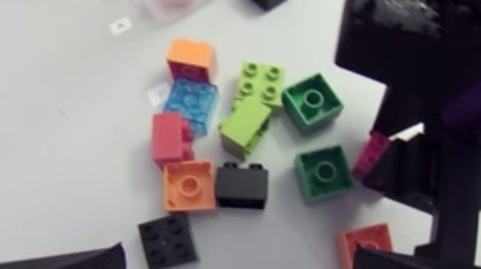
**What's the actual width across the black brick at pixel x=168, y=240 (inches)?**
Probably around 1.3 inches.

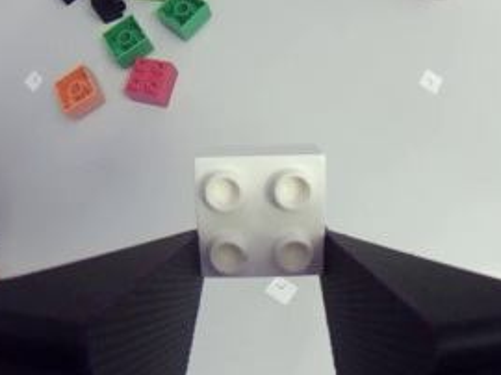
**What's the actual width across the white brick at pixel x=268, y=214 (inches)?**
Probably around 1.2 inches.

